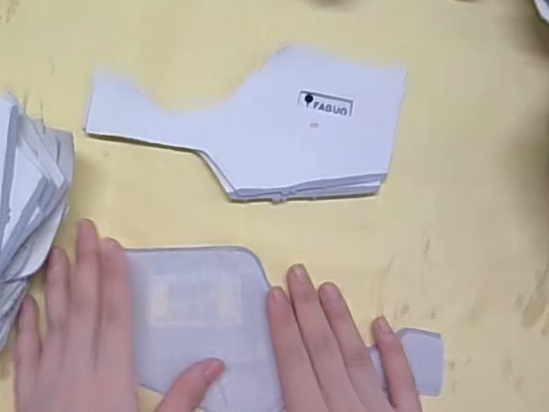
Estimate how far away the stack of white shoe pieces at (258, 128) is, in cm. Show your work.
Endpoints: (85, 124), (398, 124)
Physical span ≈ 19.6 cm
Span in pixels = 398 - 85 = 313 px
Focal length ≈ 590 px
Depth = focal length * physical span / span in pixels = 590 * 19.6 / 313 = 36.9 cm
